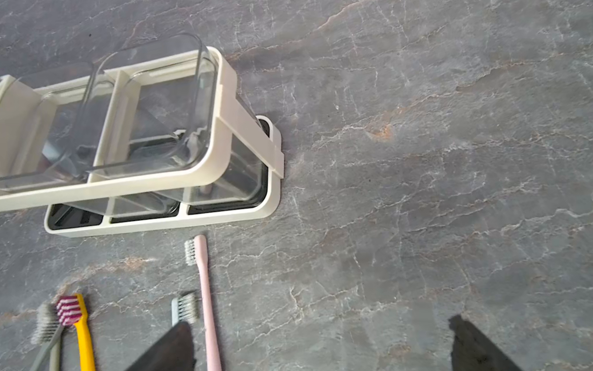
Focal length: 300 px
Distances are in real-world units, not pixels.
Question: How far from pixel [357, 274] is pixel [578, 116]?
Answer: 19 cm

Question: What's the range from the camera to pixel [312, 84]?
Answer: 28 cm

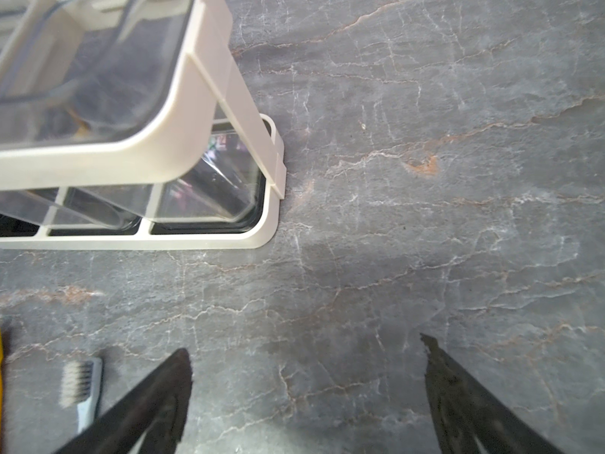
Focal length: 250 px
Question: How far from pixel [535, 39] is pixel [375, 418]?
Answer: 24 cm

Question: What's the range from the camera to pixel [375, 418]?
Answer: 12 cm

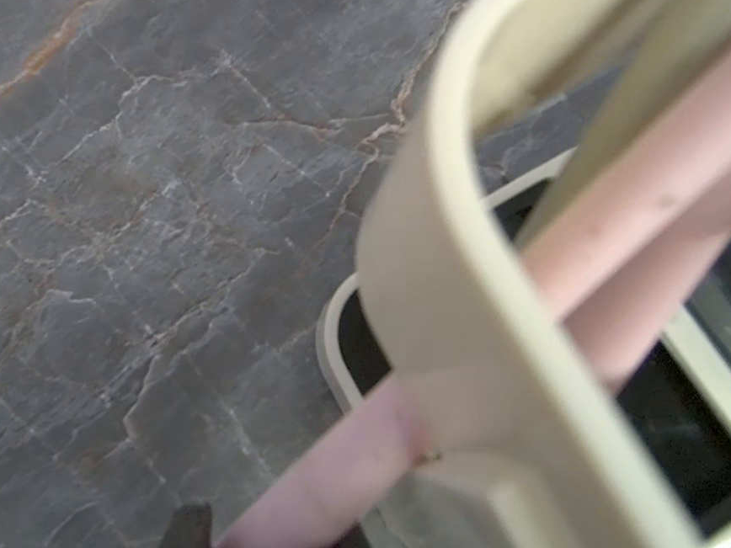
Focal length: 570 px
Question: How far from pixel [277, 534] is pixel [142, 64]?
Answer: 13 cm

Question: What's the range from the camera to pixel [269, 23]?
Answer: 16 cm

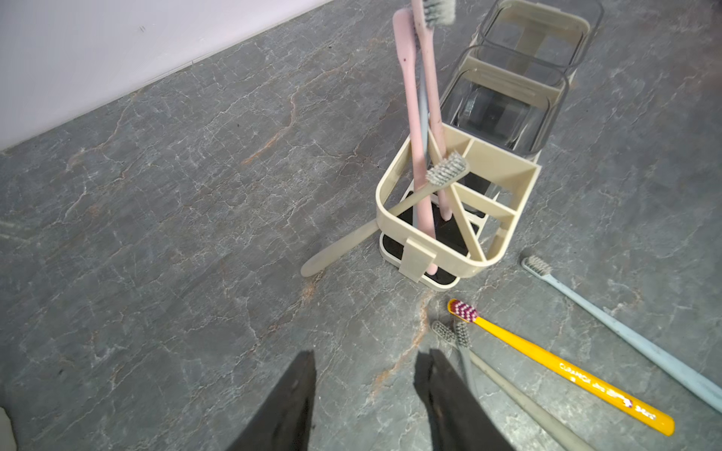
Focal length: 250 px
Question: How far from pixel [374, 256] is pixel [440, 282]?
Answer: 7 cm

Question: What's the range from the camera to pixel [374, 256]?
Answer: 26 cm

